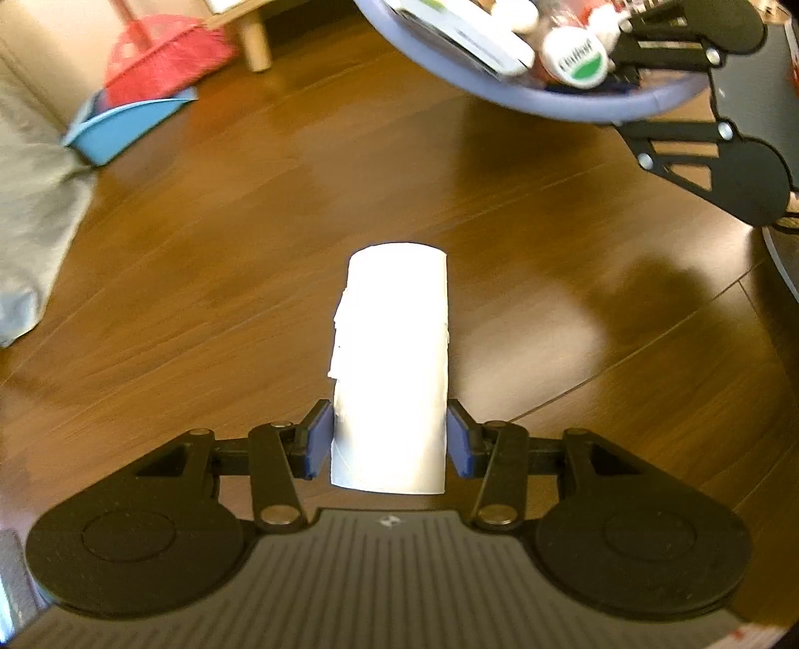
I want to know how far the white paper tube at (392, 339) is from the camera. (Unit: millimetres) 135
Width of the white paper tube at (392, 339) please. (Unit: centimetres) 4.6
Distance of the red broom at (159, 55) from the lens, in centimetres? 40.9
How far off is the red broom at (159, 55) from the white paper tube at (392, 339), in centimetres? 67.7
